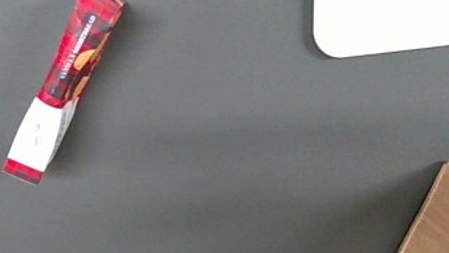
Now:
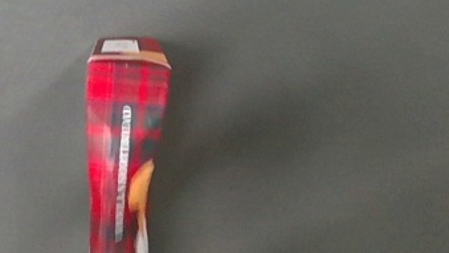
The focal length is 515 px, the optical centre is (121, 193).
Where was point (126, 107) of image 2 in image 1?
[93, 16]
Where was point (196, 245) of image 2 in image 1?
[100, 133]
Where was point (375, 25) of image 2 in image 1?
[244, 49]
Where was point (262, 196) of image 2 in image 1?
[149, 120]
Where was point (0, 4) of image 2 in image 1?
out of view
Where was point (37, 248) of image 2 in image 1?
[7, 92]
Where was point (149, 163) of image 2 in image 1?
[92, 50]
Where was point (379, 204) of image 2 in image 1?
[212, 155]
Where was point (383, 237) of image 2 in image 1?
[207, 177]
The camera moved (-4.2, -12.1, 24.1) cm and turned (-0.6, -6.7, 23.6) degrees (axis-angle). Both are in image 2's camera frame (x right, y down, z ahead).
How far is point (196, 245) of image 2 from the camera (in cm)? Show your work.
Match in image 1: (100, 133)
Lens distortion: small
Without the rotation = (100, 133) rotated by (0.6, 6.7, -23.6) degrees = (135, 129)
Parallax in y = 129 - 245 = -116 px
Pixels from centre = 129 - 193 = -64 px
Depth = (focal length × move down - pixels from centre × move ahead) / parallax = (515 × (-12.1) - (-64) × 24.1) / (-116) = (-6231.5 - (-1542.4)) / (-116) = -4689.1 / (-116) = 40.4 cm
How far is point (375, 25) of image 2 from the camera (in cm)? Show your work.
Match in image 1: (244, 49)
Lens distortion: small
Without the rotation = (244, 49) rotated by (0.6, 6.7, -23.6) degrees = (236, -12)
Parallax in x = 236 - 375 = -139 px
Pixels from centre = 236 - 121 = 115 px
Depth = (focal length × move right - pixels from centre × move ahead) / parallax = (515 × (-4.2) - 115 × 24.1) / (-139) = (-2163 - 2771.5) / (-139) = -4934.5 / (-139) = 35.5 cm
